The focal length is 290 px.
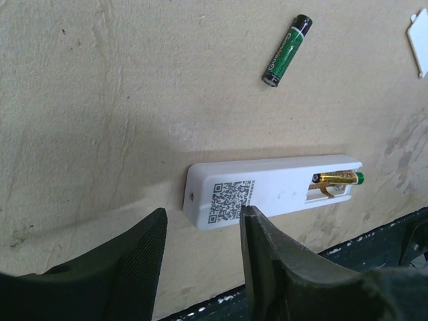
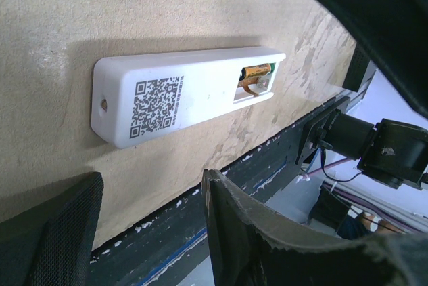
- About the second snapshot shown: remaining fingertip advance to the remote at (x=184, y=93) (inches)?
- 0.9 inches.
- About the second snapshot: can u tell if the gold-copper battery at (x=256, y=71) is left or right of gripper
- Right.
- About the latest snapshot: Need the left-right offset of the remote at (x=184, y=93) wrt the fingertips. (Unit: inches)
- 0.6 inches to the right.
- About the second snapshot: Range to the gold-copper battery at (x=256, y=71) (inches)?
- 7.4 inches.
